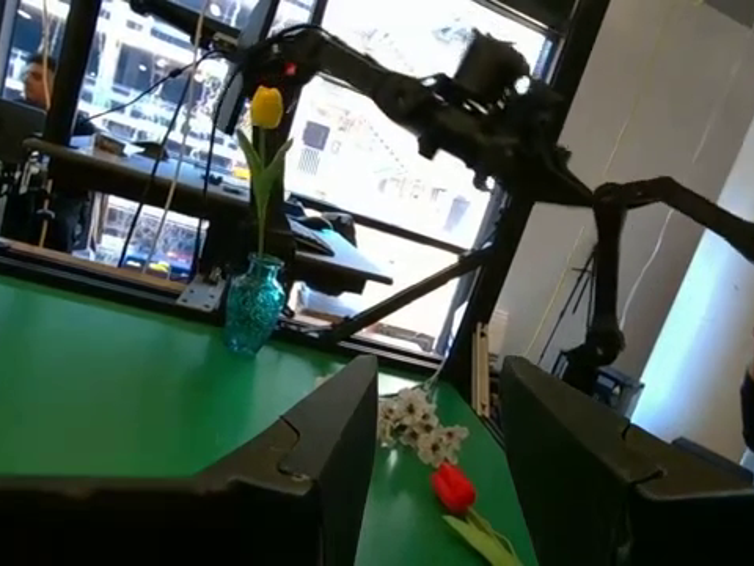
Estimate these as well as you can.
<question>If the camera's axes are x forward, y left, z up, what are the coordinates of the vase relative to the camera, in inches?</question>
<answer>27.7, 7.5, -0.5</answer>
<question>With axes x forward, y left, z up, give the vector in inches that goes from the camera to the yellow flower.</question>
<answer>26.8, 6.7, 9.9</answer>
